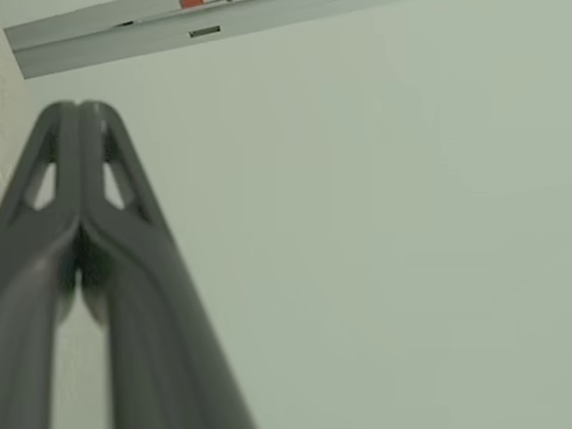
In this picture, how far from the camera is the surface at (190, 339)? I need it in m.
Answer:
0.069
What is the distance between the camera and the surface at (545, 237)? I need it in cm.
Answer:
101.2
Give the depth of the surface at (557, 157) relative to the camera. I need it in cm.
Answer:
93.7
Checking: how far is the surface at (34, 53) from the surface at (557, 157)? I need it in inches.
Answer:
25.2
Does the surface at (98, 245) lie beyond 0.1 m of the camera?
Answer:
No
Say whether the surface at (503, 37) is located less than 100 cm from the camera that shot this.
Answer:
Yes
